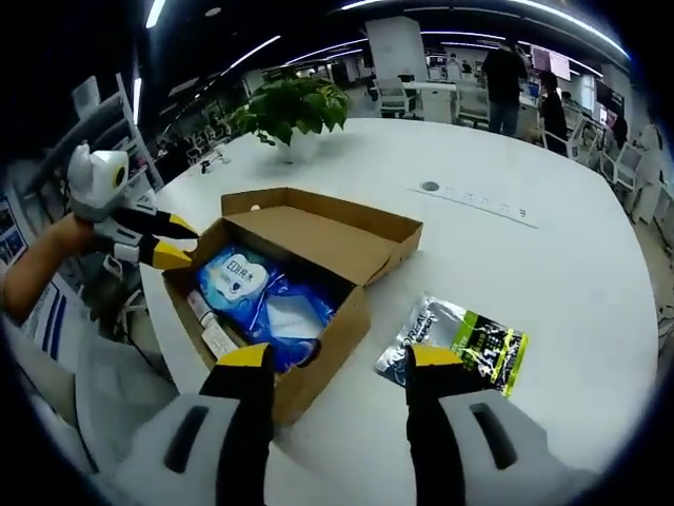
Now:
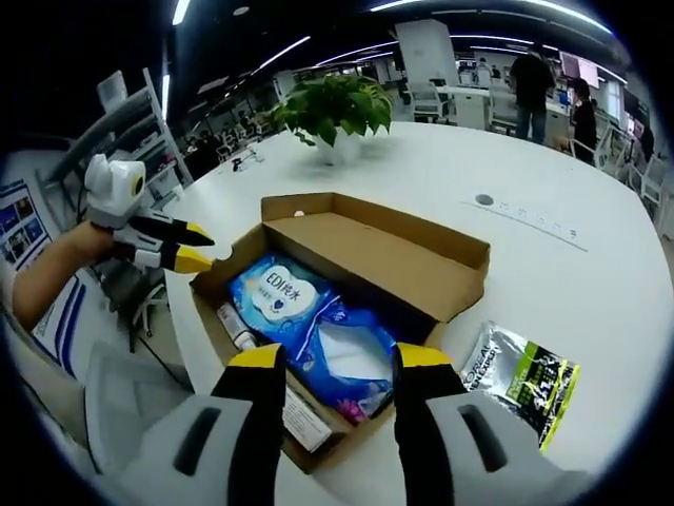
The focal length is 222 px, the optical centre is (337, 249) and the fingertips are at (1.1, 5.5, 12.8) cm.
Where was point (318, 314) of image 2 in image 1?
[266, 289]
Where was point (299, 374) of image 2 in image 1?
[250, 341]
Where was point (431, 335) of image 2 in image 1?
[349, 297]
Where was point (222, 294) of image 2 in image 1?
[191, 283]
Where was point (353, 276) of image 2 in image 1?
[295, 257]
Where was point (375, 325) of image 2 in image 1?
[311, 295]
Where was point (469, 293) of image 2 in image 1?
[388, 262]
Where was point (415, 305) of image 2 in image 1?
[341, 274]
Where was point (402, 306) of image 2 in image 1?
[331, 276]
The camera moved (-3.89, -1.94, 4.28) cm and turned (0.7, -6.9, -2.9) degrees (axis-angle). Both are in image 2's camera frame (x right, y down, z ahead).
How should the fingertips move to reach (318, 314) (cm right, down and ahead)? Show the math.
In image 1: (266, 289)
Lens distortion: too large to triangulate
Depth ≈ 23.2 cm
Right of the camera ≈ -2.1 cm
Down from the camera ≈ 7.0 cm
Offset = (right, down, depth) - fingertips = (-2.1, 7.0, 23.2) - (1.1, 5.5, 12.8) = (-3.2, 1.5, 10.4) cm
Would closing now pinch that exact spot? no
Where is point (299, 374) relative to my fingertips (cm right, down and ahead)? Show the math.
In image 1: (250, 341)
Lens distortion: too large to triangulate
Depth ≈ 19.9 cm
Right of the camera ≈ -3.9 cm
Down from the camera ≈ 12.9 cm
Offset = (right, down, depth) - fingertips = (-3.9, 12.9, 19.9) - (1.1, 5.5, 12.8) = (-5.0, 7.4, 7.1) cm
Would closing now pinch that exact spot? no
